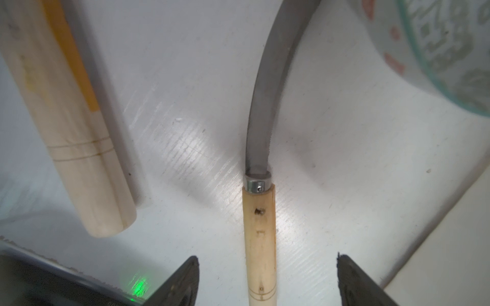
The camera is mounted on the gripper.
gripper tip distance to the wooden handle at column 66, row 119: 11.1 cm
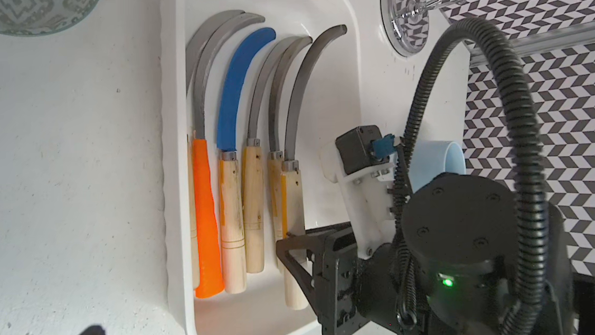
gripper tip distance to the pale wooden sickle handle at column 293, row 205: 29.7 cm
